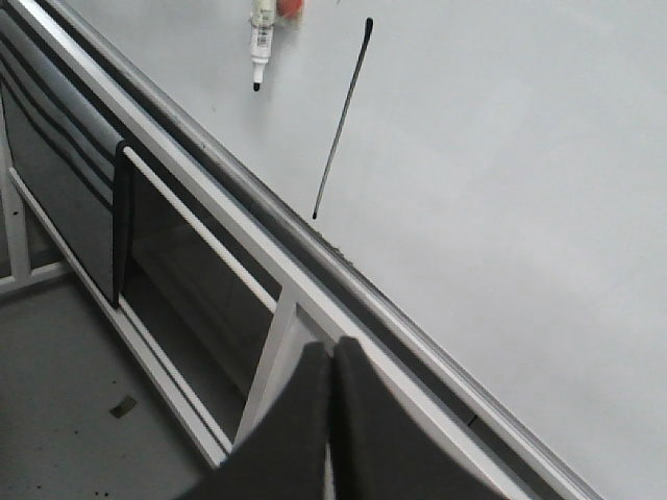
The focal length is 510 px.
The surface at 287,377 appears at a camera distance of 0.509m.
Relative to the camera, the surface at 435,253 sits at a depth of 0.329m.
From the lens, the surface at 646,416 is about 0.266m away.
